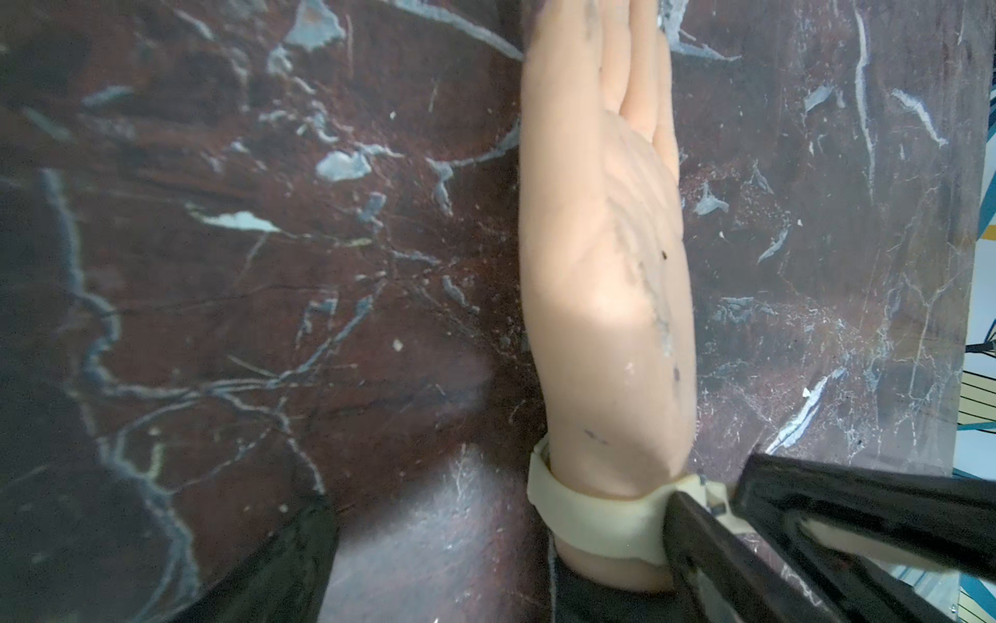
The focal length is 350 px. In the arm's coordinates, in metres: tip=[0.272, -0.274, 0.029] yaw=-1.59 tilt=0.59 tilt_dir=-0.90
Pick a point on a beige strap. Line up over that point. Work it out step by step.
Beige strap: pixel (613, 528)
Going straight down, the gripper lands at: (463, 465)
Offset right in the picture ~ 0.027 m
Offset up in the picture ~ -0.004 m
Picture right, in the arm's axes = (cos(yaw), sin(yaw)) = (cos(-1.59), sin(-1.59)) = (-0.019, -1.000)
Picture up, in the arm's axes = (-sin(yaw), cos(yaw)) = (1.000, -0.019)
Move = offset right * picture right + offset up * picture up = 0.027 * (-0.019, -1.000) + (-0.004) * (1.000, -0.019) = (-0.005, -0.027) m
New position = tip + move = (0.272, -0.274) + (-0.005, -0.027) = (0.267, -0.301) m
Length of the move = sqrt((-0.005)**2 + (-0.027)**2) = 0.027 m
Lined up to begin with (within 0.02 m)? 0.027 >= 0.02, so no
